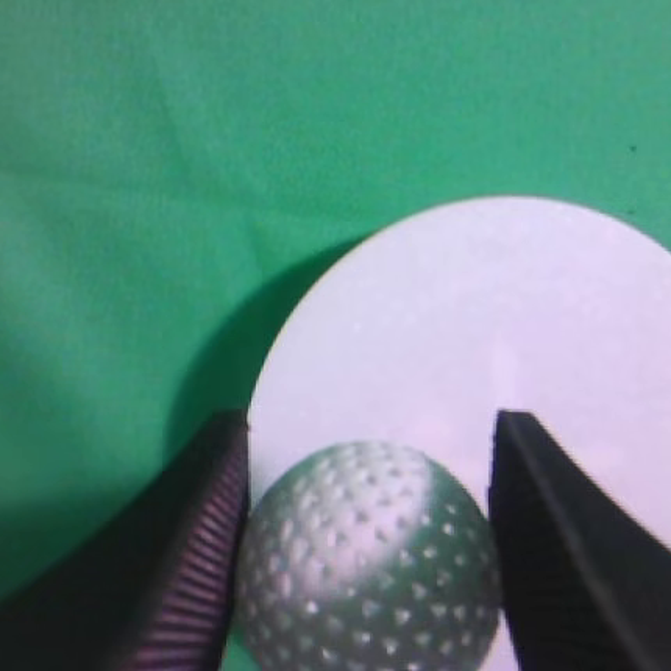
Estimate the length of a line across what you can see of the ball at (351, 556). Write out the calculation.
Physical span: about 3.6 cm
Edge pixels: (239, 556), (495, 556)
Span in pixels = 495 - 239 = 256 px
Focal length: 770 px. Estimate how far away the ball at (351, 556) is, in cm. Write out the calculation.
Depth = focal length * physical span / span in pixels = 770 * 3.6 / 256 = 10.8 cm
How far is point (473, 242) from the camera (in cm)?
17.6
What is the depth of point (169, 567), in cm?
7.6
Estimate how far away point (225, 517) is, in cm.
9.5
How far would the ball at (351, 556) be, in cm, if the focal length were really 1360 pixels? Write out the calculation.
Depth = focal length * physical span / span in pixels = 1360 * 3.6 / 256 = 19.1 cm
